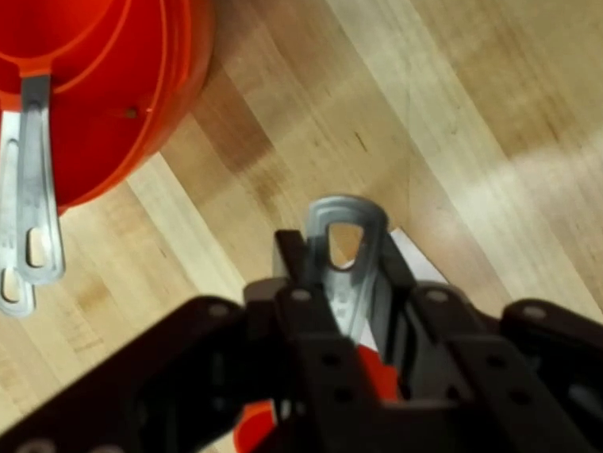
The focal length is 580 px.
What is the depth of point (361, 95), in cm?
24.1
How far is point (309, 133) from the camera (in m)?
0.254
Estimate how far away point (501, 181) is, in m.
0.229
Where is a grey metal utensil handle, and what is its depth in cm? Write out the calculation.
Location: (36, 188)
Edge pixels: (41, 75), (41, 284)
Apparent size = 284 - 75 = 209 px
Actual size: about 7.4 cm
Distance = focal length * actual size / apparent size = 580 * 7.4 / 209 = 20.5 cm
